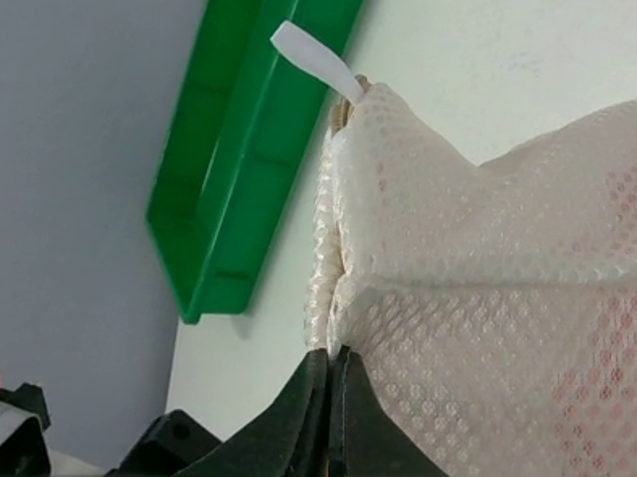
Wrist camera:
**Question:** Find the depth of point (71, 269). Report lengths in millimeters. Leave out the unit.
**Answer:** 824

**Question:** How far from the camera would you say point (67, 46) is in millimeters? Leave out the unit.
**Answer:** 814

**Question:** How long would a straight line from point (514, 471) to point (248, 47) be in millimeters? Leave out the unit.
**Answer:** 684

**Question:** Let me know the depth of point (113, 303). Report lengths in millimeters. Leave out the unit.
**Answer:** 850

**Question:** So how far away from us is point (206, 198) in this picture in millimeters? Leave out the unit.
**Answer:** 818

